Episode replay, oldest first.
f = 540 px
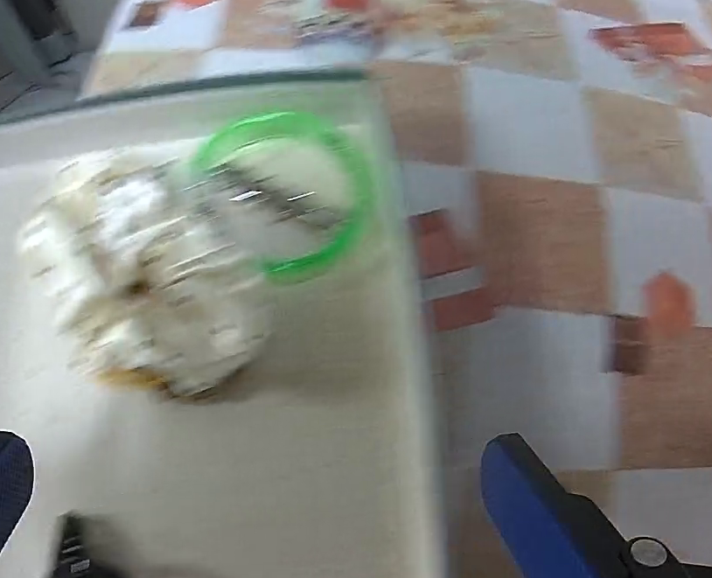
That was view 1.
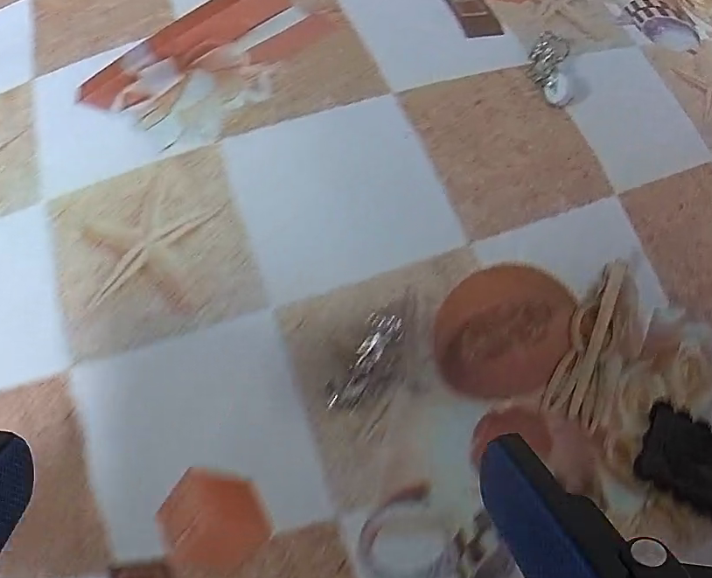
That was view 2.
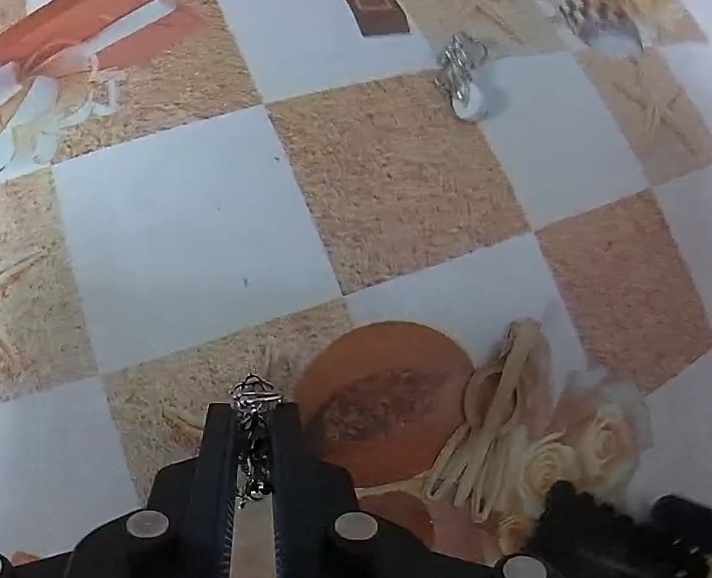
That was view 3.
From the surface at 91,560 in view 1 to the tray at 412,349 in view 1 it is 13.5 centimetres.
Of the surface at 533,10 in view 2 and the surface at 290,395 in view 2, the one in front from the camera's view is the surface at 290,395 in view 2.
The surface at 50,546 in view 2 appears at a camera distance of 13.0 centimetres.
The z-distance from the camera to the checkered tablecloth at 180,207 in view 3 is 14.0 centimetres.
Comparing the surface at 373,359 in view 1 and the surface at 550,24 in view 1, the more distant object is the surface at 550,24 in view 1.
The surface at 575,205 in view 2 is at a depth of 18.1 centimetres.
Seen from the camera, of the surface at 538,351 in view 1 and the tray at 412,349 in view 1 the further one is the surface at 538,351 in view 1.
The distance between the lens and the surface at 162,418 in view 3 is 12.4 centimetres.
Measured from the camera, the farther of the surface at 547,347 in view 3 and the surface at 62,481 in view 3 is the surface at 547,347 in view 3.
